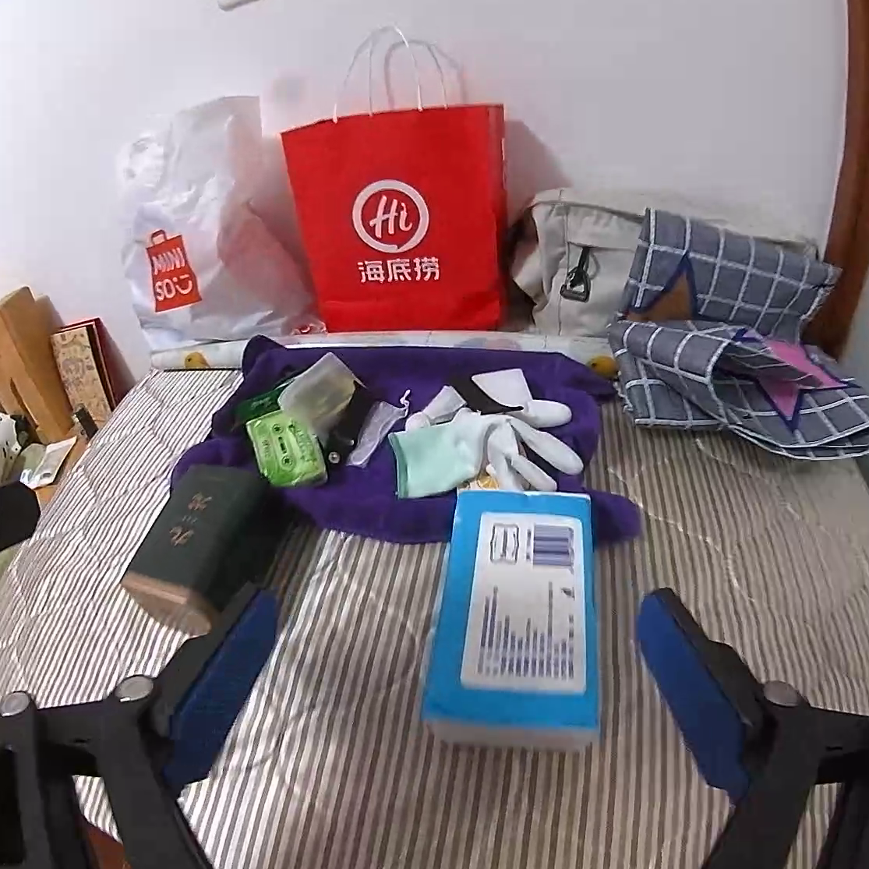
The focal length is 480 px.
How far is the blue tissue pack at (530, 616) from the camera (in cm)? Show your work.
Actual span ≈ 9.0 cm
Opposite edges: (435, 610), (598, 621)
Span in pixels = √((598 - 435)² + (621 - 610)²) = 163 px
Distance = focal length · actual span / span in pixels = 480 · 9.0 / 163 = 26.5 cm
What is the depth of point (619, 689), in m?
0.269
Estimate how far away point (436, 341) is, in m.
0.494
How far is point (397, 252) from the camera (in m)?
0.496
